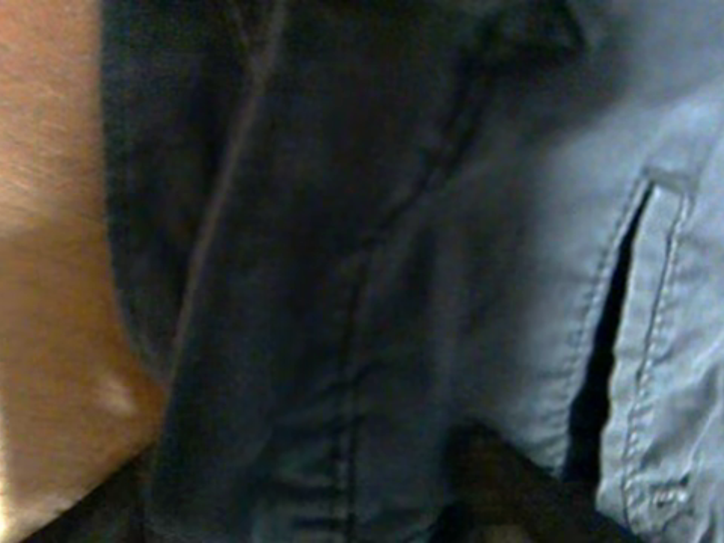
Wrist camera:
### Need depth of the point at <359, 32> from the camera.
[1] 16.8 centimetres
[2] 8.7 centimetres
2

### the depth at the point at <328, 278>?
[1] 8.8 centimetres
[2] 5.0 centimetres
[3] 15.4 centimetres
1

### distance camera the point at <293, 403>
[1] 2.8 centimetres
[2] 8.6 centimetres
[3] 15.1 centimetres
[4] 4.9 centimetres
2

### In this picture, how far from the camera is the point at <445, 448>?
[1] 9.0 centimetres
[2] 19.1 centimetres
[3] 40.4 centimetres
1

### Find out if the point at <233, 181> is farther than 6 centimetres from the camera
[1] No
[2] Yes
2

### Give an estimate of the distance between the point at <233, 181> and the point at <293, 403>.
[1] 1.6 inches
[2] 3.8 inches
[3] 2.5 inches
1

